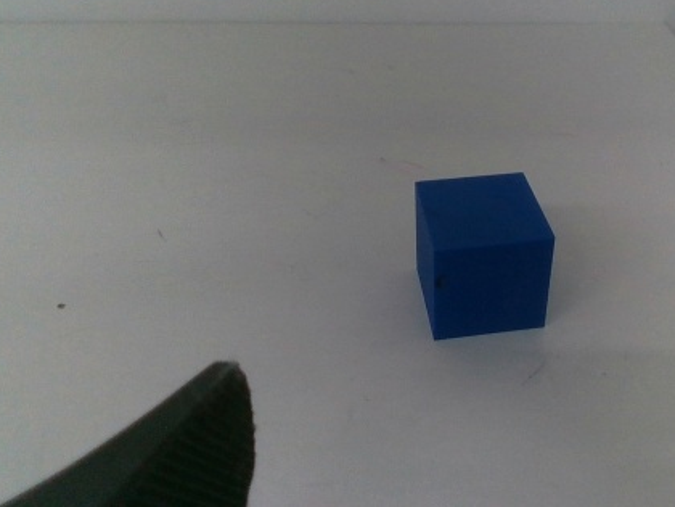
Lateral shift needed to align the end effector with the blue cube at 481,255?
1.2 cm right
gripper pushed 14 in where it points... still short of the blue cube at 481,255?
nope
